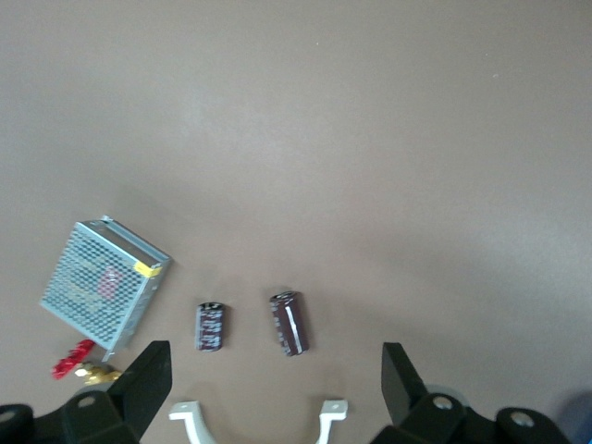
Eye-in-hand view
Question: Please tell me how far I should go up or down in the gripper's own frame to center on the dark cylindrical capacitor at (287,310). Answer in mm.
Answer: down by 44

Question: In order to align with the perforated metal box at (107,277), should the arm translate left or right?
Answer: left

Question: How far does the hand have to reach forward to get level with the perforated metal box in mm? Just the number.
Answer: 220

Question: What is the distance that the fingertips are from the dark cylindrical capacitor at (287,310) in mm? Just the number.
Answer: 212

